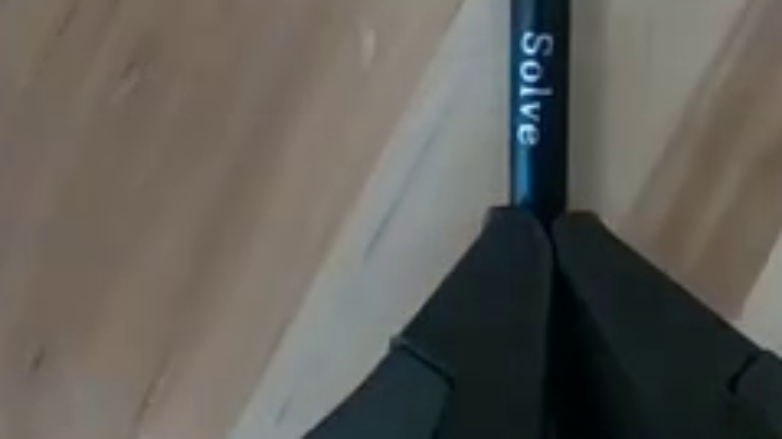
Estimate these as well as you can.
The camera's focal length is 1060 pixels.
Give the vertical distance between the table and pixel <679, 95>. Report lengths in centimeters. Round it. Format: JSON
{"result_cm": 0}
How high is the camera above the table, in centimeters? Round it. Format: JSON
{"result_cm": 11}
